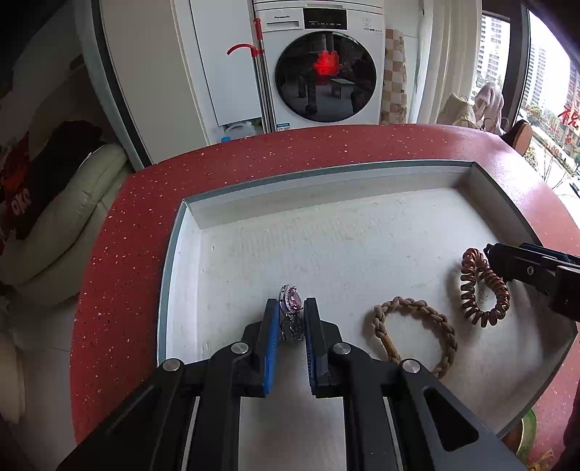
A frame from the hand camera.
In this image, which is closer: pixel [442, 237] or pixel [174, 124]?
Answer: Pixel [442, 237].
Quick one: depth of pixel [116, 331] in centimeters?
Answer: About 13.3 cm.
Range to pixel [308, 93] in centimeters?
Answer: About 87.2 cm.
